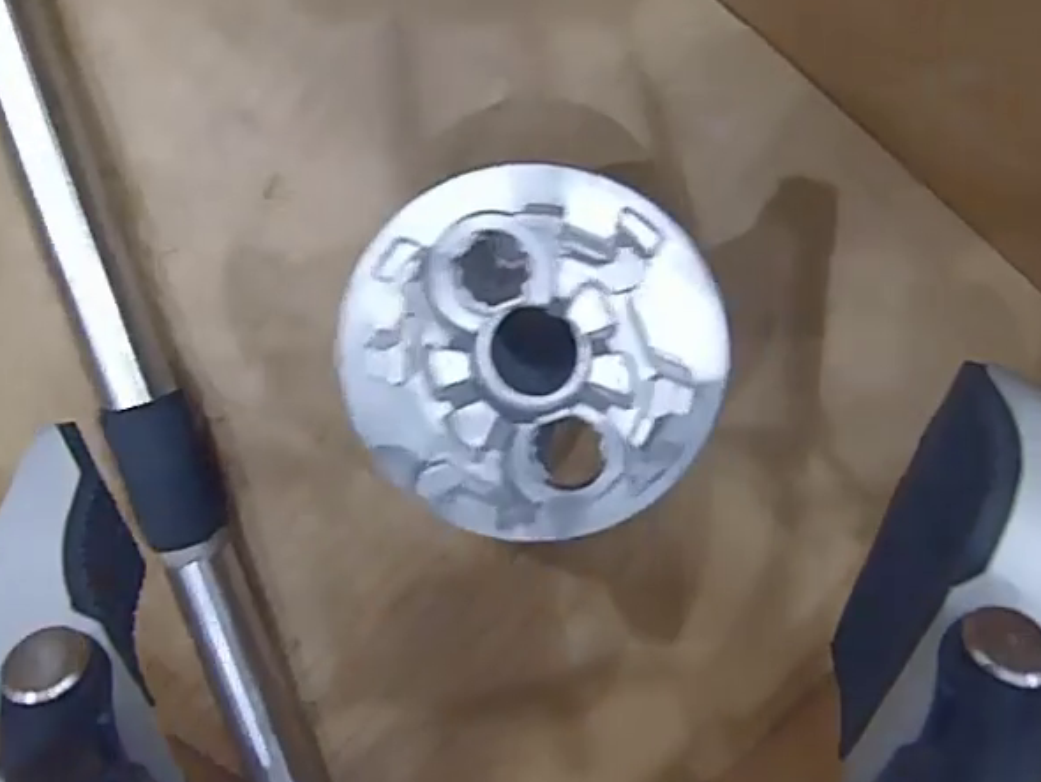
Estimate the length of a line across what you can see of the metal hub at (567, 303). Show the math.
Physical size ≈ 6.2 cm
Opposite edges: (423, 498), (645, 199)
Size in pixels = √((645 - 423)² + (498 - 199)²) = 372 px
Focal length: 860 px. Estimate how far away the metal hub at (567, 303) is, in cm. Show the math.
Distance from the camera = focal length · physical size / size in pixels = 860 · 6.2 / 372 = 14.3 cm
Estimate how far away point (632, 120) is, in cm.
17.2
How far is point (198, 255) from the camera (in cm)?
18.5
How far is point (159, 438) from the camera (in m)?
0.180
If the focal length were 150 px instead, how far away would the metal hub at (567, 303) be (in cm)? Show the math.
Distance from the camera = focal length · physical size / size in pixels = 150 · 6.2 / 372 = 2.5 cm
